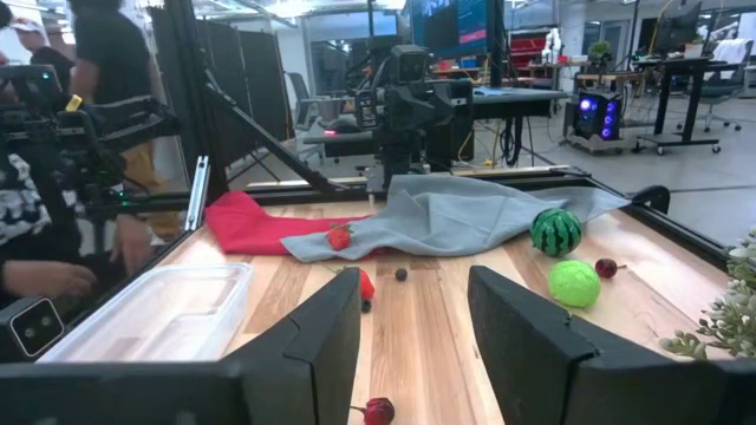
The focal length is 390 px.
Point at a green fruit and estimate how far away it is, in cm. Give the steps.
Location: (573, 278)
Edge pixels: (574, 261), (574, 306)
Apparent size = 306 - 261 = 45 px
Actual size ≈ 4.5 cm
Distance = focal length × actual size / apparent size = 390 × 4.5 / 45 = 39.0 cm
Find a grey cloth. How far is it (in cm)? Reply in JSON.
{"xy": [450, 216], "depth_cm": 57.9}
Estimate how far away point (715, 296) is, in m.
0.40
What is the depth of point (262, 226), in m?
0.64
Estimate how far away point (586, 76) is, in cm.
462.4
